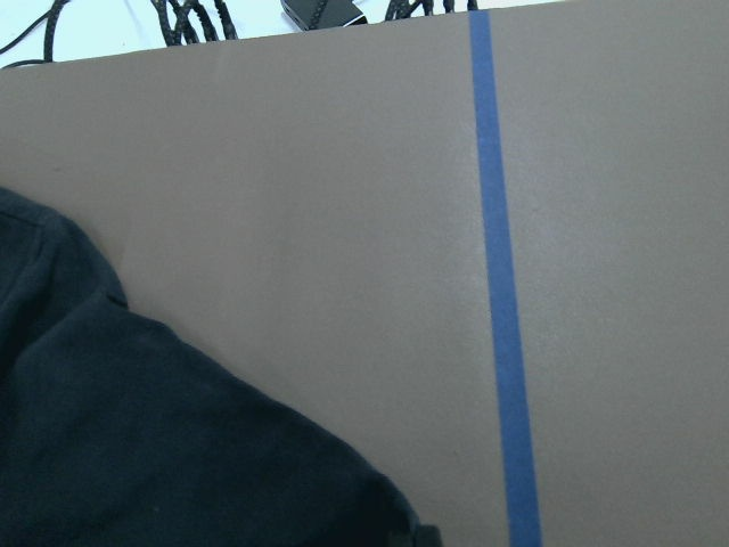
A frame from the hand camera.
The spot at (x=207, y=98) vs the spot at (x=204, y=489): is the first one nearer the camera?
no

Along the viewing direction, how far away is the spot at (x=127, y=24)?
19.3 inches

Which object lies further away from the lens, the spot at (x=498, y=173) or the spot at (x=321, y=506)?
the spot at (x=498, y=173)

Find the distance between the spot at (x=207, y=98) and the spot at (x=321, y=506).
8.2 inches

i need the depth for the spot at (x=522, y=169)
8.9 inches

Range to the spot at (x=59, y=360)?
8.1 inches

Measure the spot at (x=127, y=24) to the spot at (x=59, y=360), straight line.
15.8 inches

